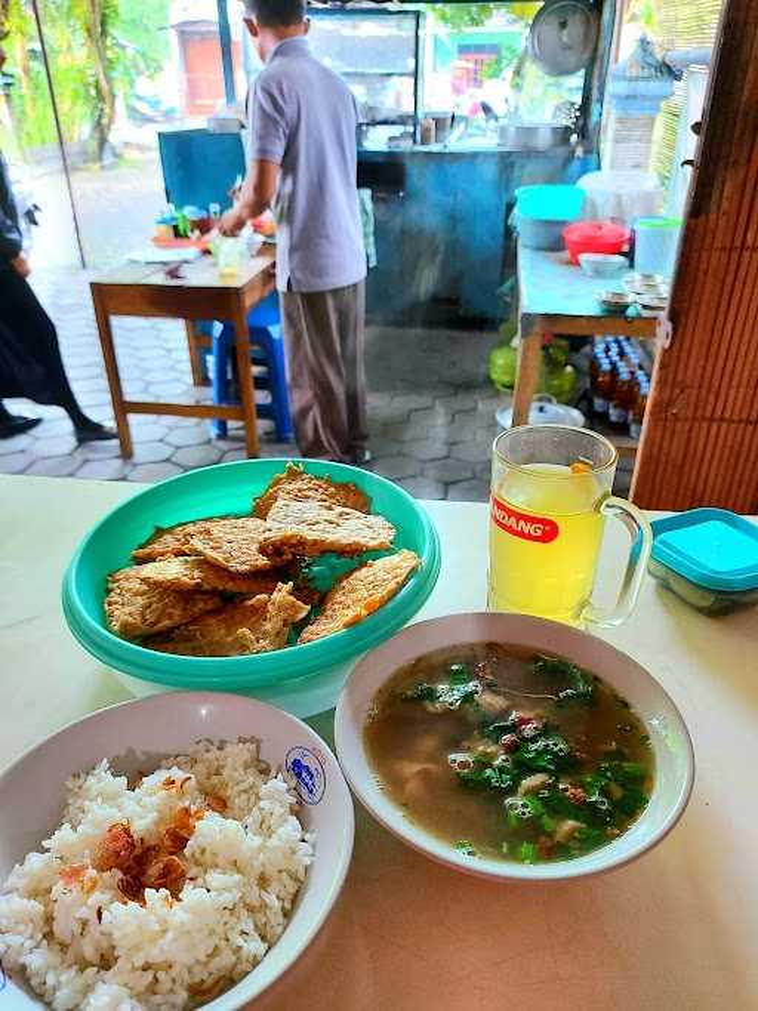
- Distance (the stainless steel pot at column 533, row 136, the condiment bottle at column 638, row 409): 1.86 metres
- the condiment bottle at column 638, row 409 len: 0.22 metres
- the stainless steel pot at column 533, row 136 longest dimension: 0.35 metres
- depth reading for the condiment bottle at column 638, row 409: 3.76 metres
